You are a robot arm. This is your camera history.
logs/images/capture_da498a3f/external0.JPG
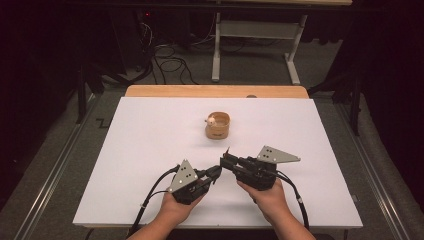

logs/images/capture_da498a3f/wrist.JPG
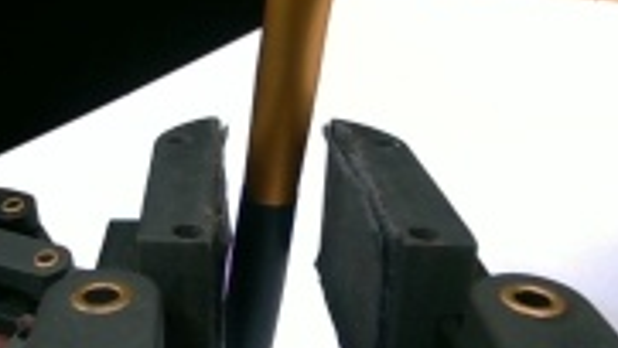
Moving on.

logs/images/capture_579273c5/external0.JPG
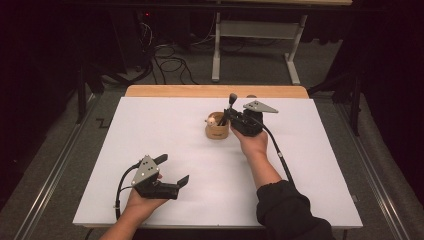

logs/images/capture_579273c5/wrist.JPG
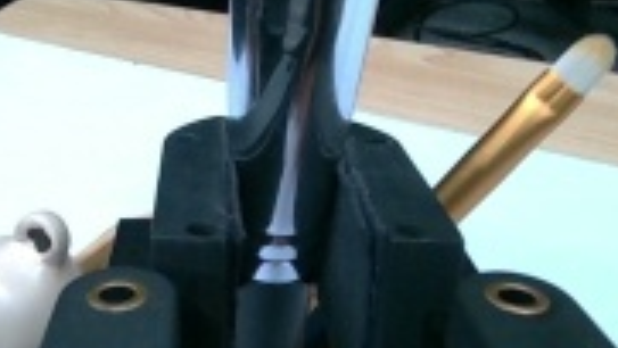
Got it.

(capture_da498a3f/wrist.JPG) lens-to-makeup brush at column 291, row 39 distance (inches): 3
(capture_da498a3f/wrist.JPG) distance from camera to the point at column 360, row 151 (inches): 4
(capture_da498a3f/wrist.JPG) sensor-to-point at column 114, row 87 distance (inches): 48
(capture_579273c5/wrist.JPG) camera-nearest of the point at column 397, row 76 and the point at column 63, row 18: point at column 397, row 76
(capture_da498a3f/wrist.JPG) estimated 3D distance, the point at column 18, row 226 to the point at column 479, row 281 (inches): 4
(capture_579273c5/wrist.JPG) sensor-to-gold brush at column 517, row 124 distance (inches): 5
